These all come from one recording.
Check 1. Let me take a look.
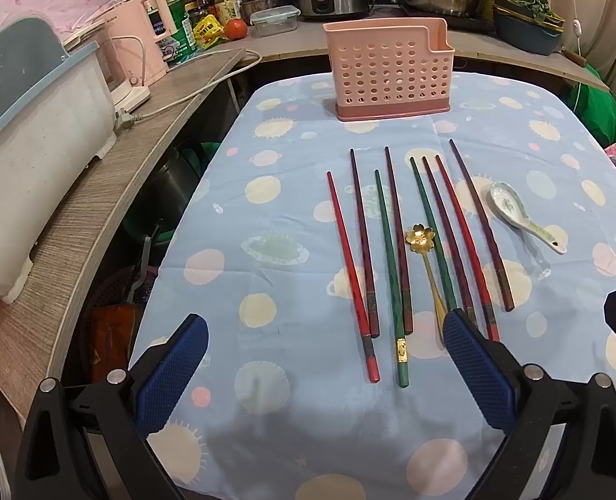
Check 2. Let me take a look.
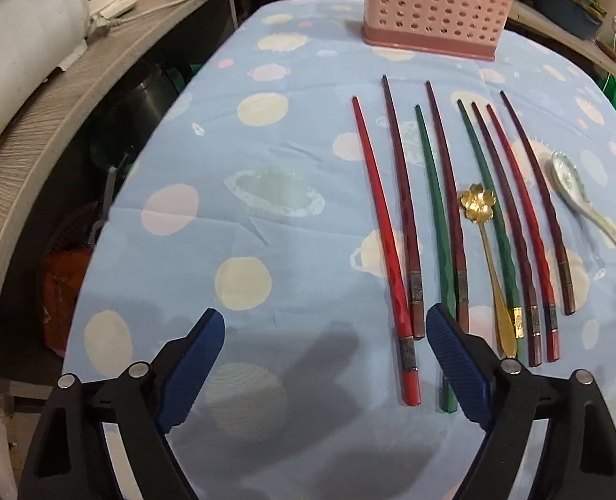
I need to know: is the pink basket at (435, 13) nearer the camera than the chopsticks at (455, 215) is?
no
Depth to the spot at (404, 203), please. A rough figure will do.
18 cm
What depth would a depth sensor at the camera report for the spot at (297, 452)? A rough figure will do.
13 cm
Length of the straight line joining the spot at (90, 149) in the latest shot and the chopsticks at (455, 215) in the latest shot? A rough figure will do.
63 cm
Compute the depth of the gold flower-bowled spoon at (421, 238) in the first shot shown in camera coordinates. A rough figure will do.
26 cm
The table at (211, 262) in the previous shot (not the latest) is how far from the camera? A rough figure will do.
30 cm
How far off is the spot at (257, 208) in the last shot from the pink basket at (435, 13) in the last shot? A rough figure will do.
30 cm
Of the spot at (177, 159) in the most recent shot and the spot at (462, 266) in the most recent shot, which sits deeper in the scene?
the spot at (177, 159) in the most recent shot
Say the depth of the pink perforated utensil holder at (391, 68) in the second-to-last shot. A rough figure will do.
33 cm
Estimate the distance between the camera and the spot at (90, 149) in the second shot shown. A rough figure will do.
44 cm
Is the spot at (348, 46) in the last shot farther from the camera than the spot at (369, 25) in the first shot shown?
no
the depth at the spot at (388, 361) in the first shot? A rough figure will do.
21 cm
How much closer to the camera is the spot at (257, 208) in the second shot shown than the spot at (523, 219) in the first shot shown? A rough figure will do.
6 cm
